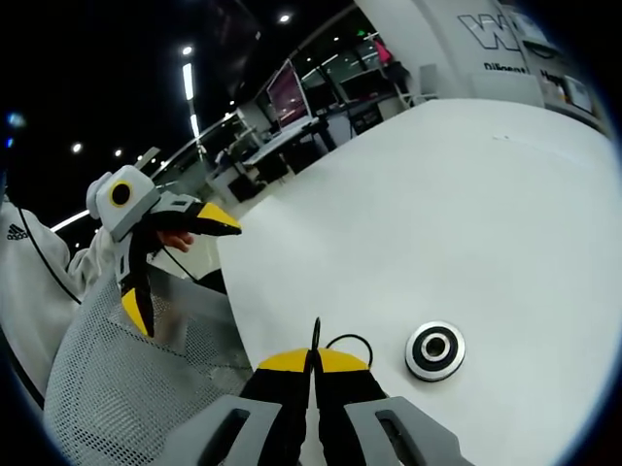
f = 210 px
> Which one is more in the foreground, pixel <251, 385> or pixel <368, 300>?
a) pixel <368, 300> b) pixel <251, 385>
b)
> In three-dimensional space, how far apart are pixel <471, 249> and pixel <251, 385>?
a) 102 mm b) 52 mm c) 203 mm d) 26 mm
c)
> Depth estimate for pixel <246, 209>, please.
a) 862 mm b) 3131 mm c) 1643 mm d) 5965 mm
b)
> From the camera's point of view, is pixel <418, 299> or pixel <247, 232> farther away?
a) pixel <247, 232> b) pixel <418, 299>
a)
